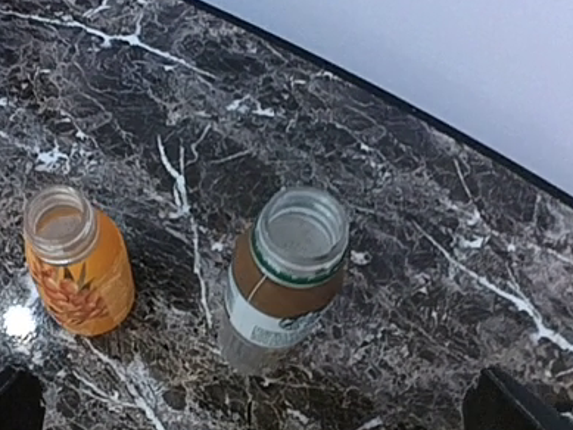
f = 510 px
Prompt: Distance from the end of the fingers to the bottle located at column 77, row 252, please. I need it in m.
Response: 0.177 meters.

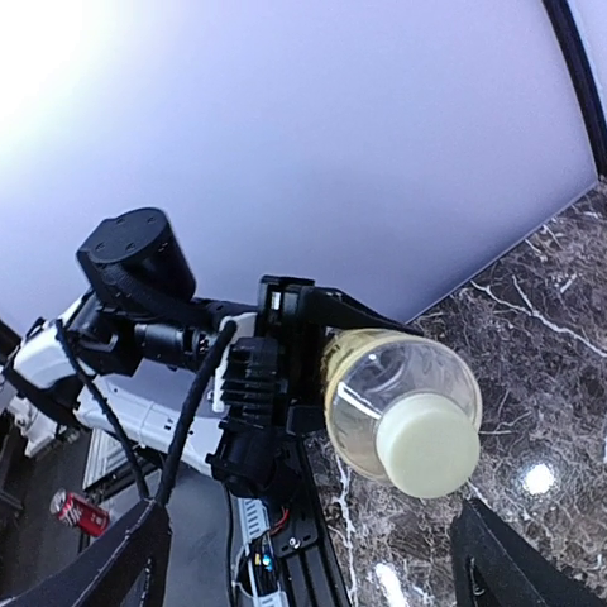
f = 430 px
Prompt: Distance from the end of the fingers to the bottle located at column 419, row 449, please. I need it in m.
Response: 0.039 meters.

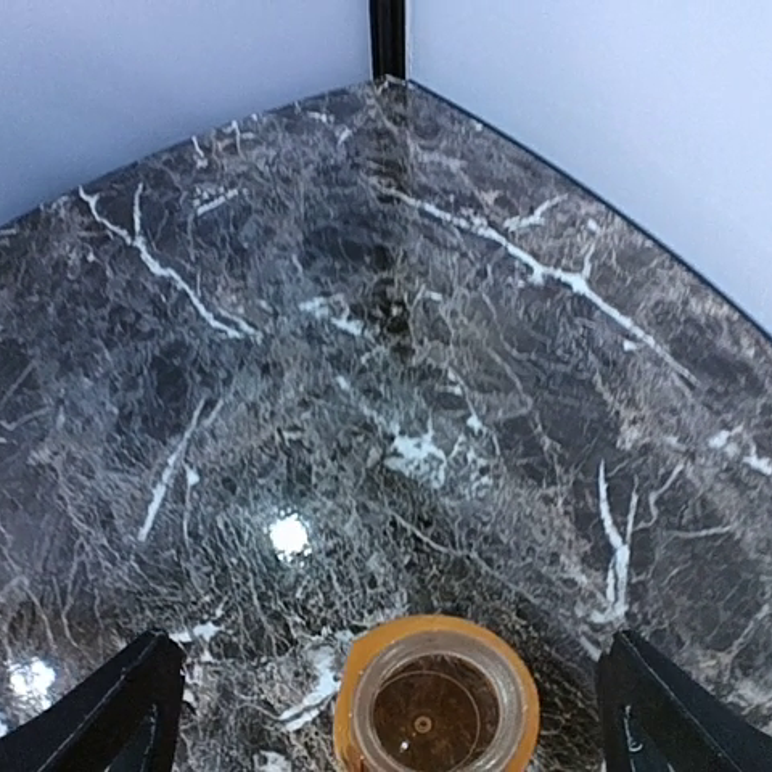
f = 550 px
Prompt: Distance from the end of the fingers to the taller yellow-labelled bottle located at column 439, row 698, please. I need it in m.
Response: 0.030 meters.

